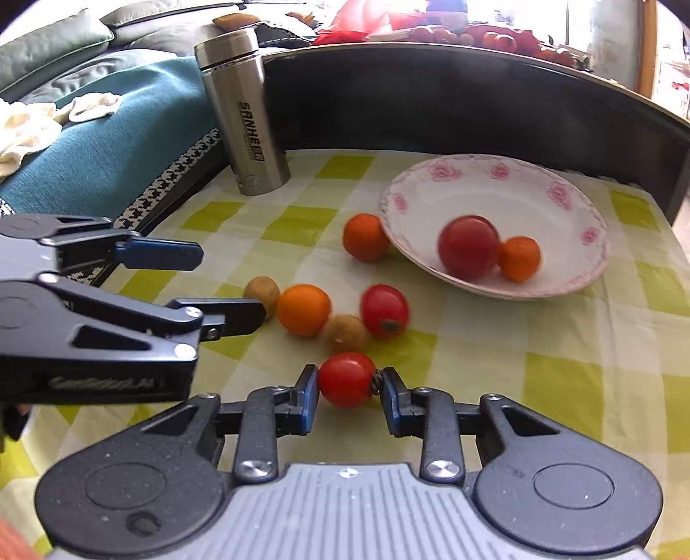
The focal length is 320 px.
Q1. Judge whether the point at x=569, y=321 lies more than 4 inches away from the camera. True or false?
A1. true

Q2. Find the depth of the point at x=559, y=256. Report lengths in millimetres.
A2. 203 millimetres

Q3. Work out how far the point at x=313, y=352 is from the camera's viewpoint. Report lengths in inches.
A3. 7.7 inches

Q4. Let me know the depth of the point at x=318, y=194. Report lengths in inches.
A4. 12.6 inches

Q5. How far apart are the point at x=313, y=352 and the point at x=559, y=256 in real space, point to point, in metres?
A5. 0.193 metres

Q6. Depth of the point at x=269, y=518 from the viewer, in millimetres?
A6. 43 millimetres

